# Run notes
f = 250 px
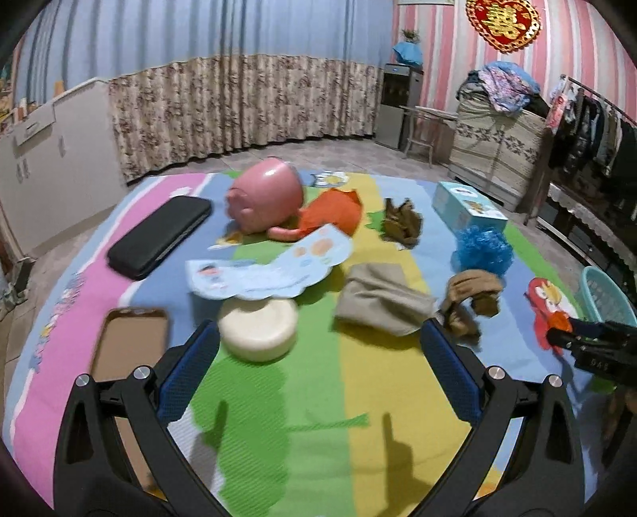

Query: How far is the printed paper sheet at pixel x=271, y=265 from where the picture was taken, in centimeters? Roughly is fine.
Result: 22
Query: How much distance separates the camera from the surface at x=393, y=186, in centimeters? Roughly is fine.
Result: 40
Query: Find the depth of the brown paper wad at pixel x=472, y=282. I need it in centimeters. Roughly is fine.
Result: 17
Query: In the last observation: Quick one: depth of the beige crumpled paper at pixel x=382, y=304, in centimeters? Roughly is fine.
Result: 18
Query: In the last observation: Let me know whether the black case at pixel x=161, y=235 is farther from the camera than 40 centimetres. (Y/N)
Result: N
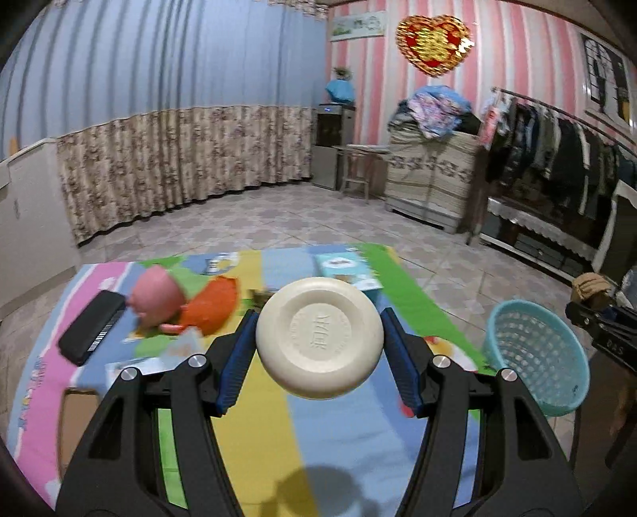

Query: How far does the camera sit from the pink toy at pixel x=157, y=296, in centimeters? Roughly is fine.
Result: 27
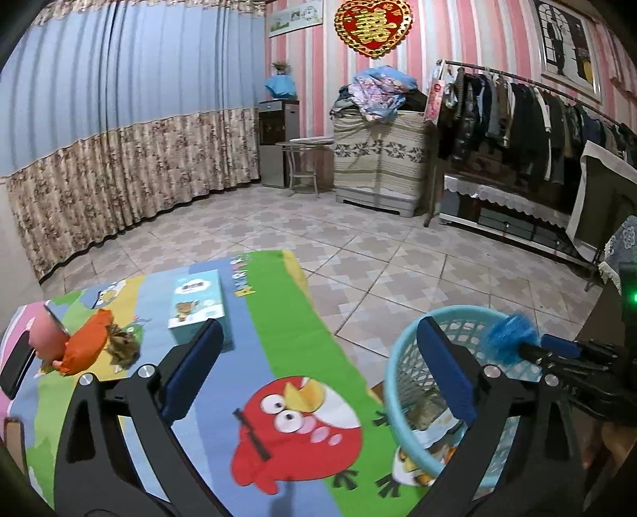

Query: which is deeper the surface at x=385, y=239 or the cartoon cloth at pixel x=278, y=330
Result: surface at x=385, y=239
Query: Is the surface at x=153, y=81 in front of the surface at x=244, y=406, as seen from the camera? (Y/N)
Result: N
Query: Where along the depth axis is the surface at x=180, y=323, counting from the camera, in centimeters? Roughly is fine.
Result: 24
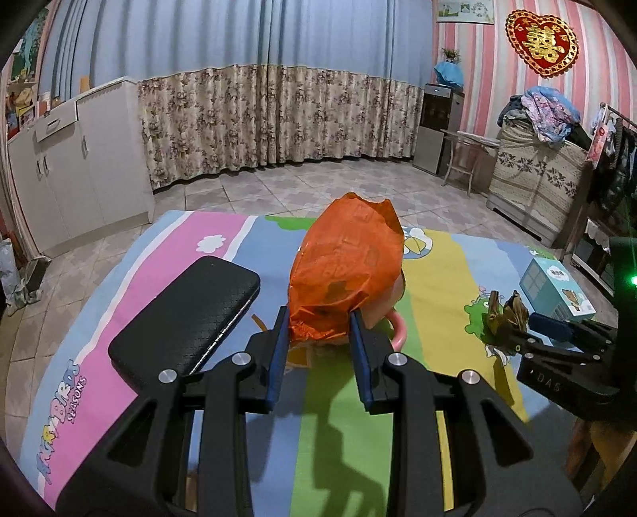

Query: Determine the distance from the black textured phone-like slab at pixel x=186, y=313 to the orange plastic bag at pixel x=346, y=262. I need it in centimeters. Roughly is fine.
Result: 14
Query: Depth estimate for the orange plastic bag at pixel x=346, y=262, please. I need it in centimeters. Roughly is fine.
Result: 13
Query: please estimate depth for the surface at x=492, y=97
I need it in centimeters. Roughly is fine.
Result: 165
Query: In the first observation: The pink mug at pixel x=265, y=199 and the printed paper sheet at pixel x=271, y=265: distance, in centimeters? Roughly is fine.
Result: 7
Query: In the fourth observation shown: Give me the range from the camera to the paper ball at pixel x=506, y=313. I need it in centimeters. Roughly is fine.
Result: 17
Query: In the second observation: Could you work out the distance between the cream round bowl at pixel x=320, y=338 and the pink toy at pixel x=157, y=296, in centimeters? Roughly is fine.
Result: 27
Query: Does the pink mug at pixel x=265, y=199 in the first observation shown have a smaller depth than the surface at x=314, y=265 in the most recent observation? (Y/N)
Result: N
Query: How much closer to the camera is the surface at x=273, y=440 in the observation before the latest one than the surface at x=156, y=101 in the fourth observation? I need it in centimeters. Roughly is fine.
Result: 110
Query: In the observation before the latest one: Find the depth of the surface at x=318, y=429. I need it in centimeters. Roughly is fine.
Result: 18
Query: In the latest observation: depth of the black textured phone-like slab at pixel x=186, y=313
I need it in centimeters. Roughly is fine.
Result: 18
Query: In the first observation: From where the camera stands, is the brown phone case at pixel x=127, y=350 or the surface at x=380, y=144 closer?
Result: brown phone case at pixel x=127, y=350
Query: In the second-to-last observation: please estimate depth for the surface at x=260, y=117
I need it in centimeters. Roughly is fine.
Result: 248
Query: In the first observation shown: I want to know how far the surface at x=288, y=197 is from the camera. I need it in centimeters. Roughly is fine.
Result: 26
